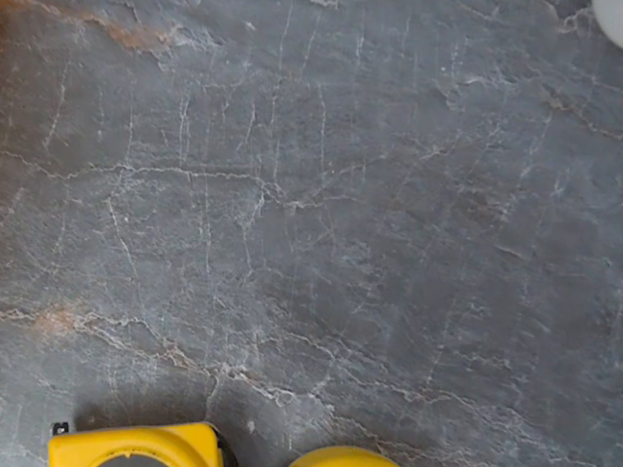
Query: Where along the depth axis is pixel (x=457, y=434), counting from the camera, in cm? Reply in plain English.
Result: Pixel (x=457, y=434) sits 20.0 cm from the camera.
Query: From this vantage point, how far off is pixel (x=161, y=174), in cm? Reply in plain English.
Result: From where the picture was taken, pixel (x=161, y=174) is about 19.7 cm away.
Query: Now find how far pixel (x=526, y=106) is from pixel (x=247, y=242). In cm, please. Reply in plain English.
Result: The actual distance between pixel (x=247, y=242) and pixel (x=526, y=106) is close to 10.7 cm.
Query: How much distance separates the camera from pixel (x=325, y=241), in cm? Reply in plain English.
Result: The distance between the lens and pixel (x=325, y=241) is 20.3 cm.
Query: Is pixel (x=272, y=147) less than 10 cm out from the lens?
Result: no
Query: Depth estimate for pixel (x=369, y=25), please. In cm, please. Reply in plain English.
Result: From the look of it, pixel (x=369, y=25) is 21.6 cm from the camera.
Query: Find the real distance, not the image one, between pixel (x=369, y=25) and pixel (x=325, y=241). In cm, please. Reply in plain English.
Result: The vector from pixel (x=369, y=25) to pixel (x=325, y=241) has a length of 7.3 cm.
